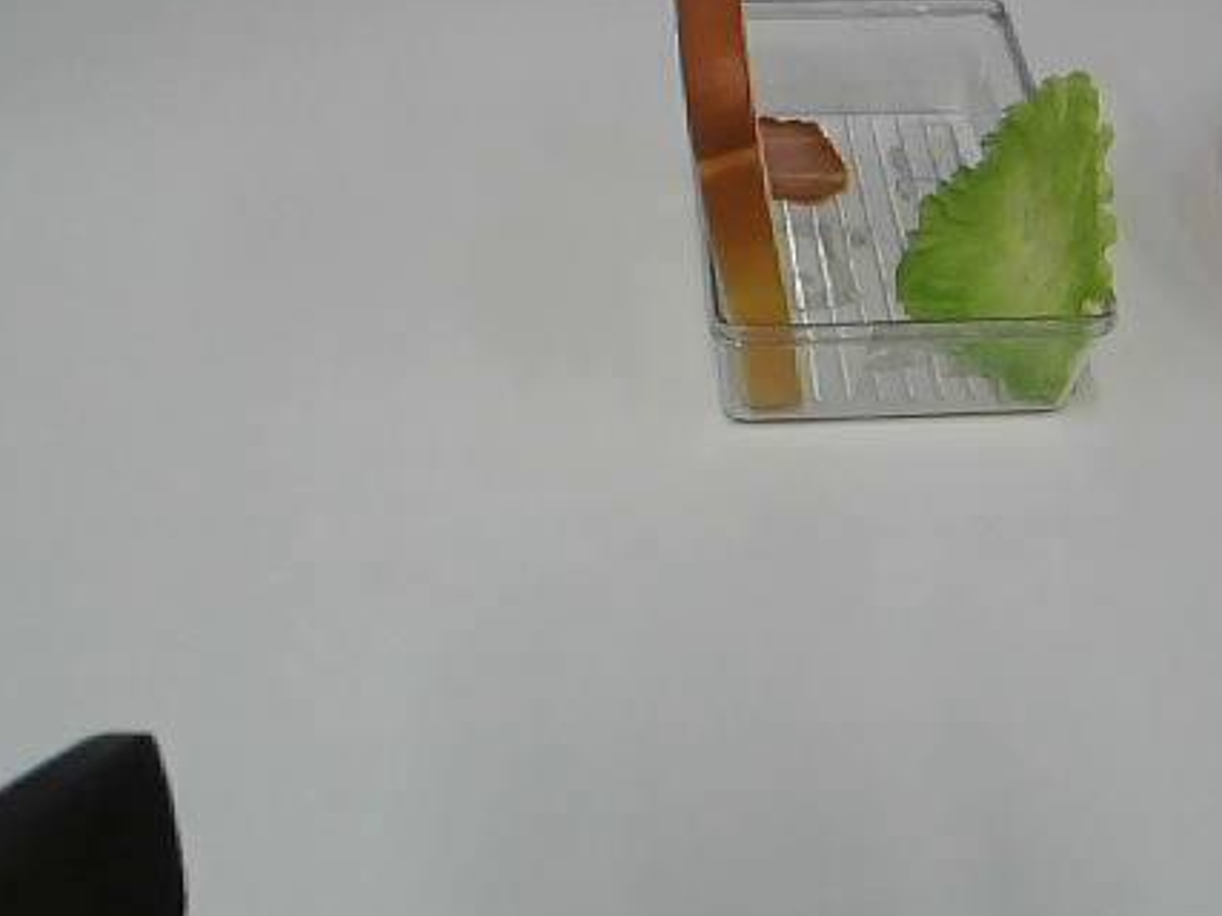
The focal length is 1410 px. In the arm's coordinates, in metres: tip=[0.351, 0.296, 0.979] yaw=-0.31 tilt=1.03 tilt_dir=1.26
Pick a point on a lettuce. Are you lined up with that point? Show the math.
Lettuce: at (1017, 227)
Spot straight below the gripper: below the image
Offset right in the image ≈ 0.104 m
Offset up in the image ≈ 0.330 m
Image right, in the arm's axes = (cos(yaw), sin(yaw)) = (cos(-0.31), sin(-0.31)) = (0.952, -0.305)
Image up, in the arm's axes = (-sin(yaw), cos(yaw)) = (0.305, 0.952)
Move = offset right × image right + offset up × image up = 0.104 × (0.952, -0.305) + 0.330 × (0.305, 0.952) = (0.200, 0.282) m
New position = tip + move = (0.351, 0.296) + (0.200, 0.282) = (0.551, 0.578) m
Length of the move = √(0.200² + 0.282²) = 0.346 m
Lined up (within 0.02 m)? 0.346 ≥ 0.02, so no
